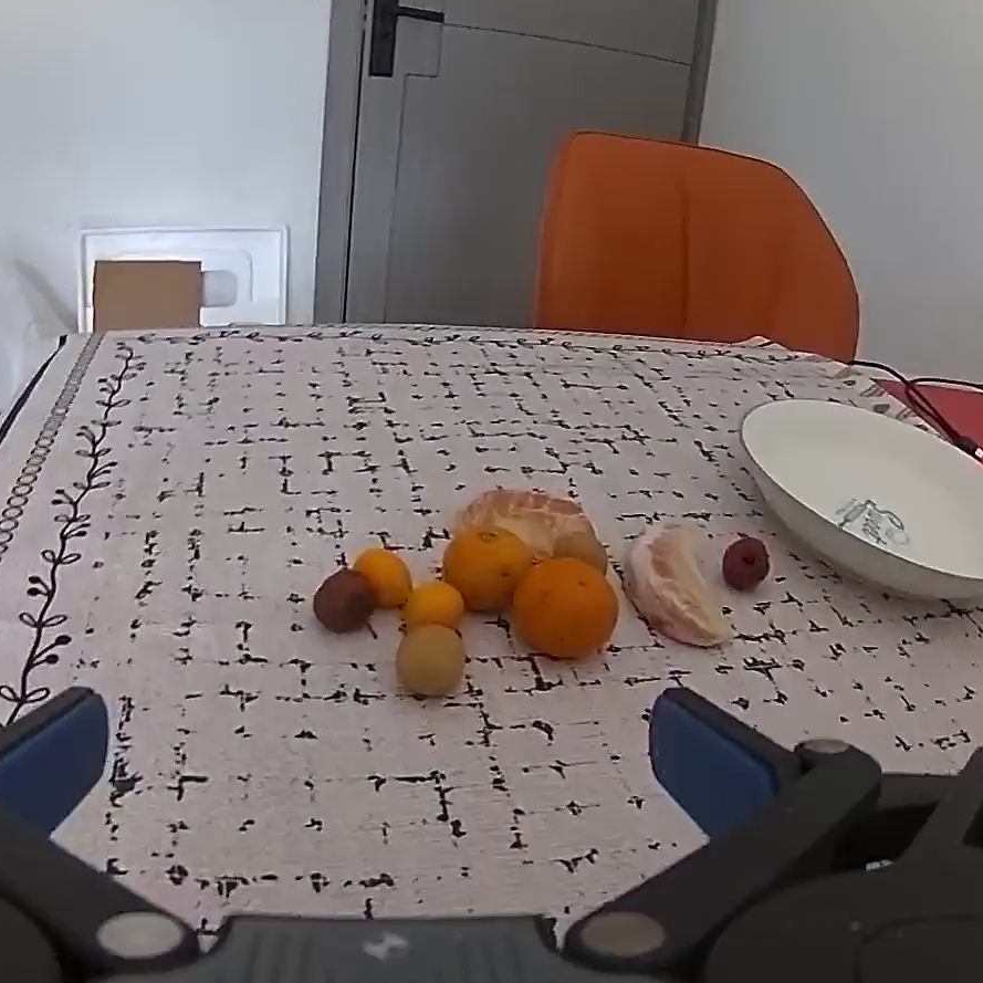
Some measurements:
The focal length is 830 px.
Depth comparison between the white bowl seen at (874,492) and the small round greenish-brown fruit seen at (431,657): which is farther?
The white bowl
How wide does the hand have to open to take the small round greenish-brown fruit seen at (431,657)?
25 millimeters
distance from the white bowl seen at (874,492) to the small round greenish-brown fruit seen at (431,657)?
340 millimeters
